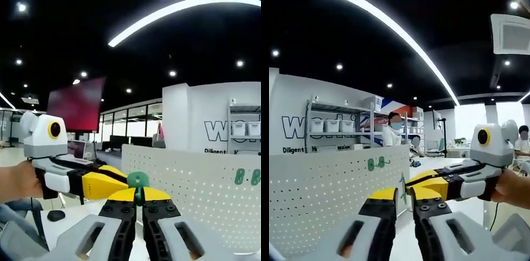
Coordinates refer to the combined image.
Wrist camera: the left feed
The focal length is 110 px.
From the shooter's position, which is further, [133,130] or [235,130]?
[133,130]

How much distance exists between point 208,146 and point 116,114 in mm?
4481

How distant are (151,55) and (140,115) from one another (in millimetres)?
2458

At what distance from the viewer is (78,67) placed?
278.4cm

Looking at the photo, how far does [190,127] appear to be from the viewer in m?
2.44

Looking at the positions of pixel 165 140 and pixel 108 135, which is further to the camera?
pixel 108 135

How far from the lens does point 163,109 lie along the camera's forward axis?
112.64 inches

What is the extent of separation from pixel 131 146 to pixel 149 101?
12.727ft

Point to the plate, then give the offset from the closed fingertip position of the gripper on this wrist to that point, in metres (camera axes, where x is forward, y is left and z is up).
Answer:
[219,199], offset (0.076, -0.221, -0.129)

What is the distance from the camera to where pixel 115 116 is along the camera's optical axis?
5.75m

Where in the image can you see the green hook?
(137,182)

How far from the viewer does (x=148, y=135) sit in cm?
402.4

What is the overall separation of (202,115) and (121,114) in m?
3.68

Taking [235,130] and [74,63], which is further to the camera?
[74,63]

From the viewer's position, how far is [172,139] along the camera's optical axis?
2.59 meters

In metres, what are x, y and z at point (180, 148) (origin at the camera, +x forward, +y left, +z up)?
(2.414, -1.123, -0.411)

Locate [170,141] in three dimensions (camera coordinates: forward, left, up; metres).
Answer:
(2.637, -0.942, -0.265)

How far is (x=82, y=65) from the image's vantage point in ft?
8.95

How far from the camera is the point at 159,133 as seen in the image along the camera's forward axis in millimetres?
2747
